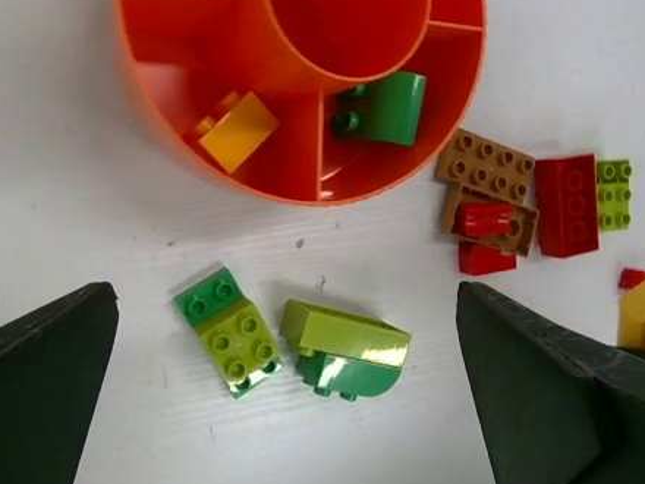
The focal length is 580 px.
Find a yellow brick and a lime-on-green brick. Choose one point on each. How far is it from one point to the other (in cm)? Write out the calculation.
Yellow brick: pixel (244, 129), depth ≈ 24.1 cm
Lime-on-green brick: pixel (236, 338), depth ≈ 28.1 cm
Gap across the image ≈ 9.5 cm
Depth gap = 28.1 − 24.1 = 4.0 cm
Distance = √(gap across the image² + depth gap²) = √(9.5² + 4.0²) = 10.3 cm
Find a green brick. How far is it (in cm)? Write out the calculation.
Position in the image: (217, 291)
Opposite edges: (183, 313), (235, 280)
Size in the image = √((235 − 183)² + (313 − 280)²) = 62 px
Physical size ≈ 3.1 cm
Depth = focal length × physical size ÷ size in the image = 580 × 3.1 ÷ 62 = 29.0 cm
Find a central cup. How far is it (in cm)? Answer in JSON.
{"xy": [332, 15], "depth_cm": 26.3}
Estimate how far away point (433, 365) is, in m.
0.360
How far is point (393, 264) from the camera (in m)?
0.342
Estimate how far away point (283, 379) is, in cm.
32.3
